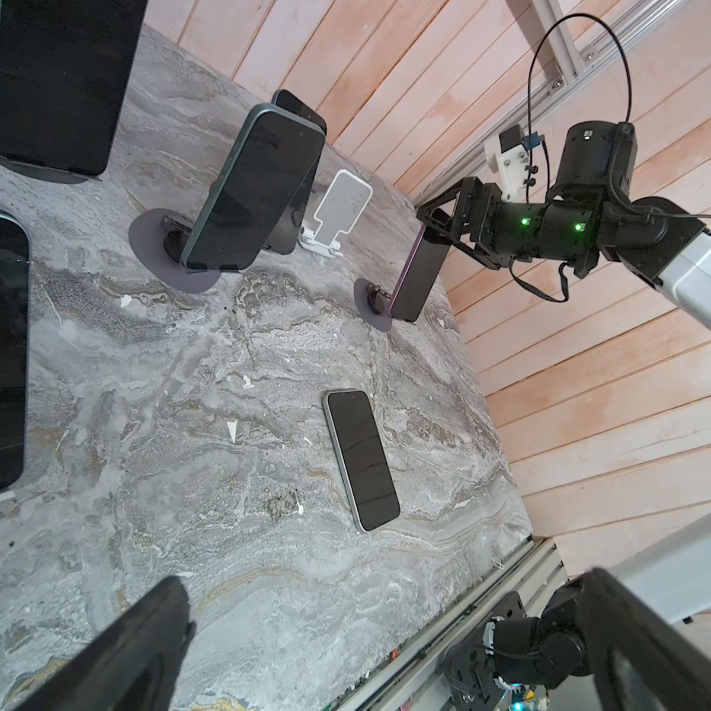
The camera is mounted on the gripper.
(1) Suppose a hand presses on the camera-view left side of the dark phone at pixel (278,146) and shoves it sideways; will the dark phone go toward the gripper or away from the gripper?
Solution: toward the gripper
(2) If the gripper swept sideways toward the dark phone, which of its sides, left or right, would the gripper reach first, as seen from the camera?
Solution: right
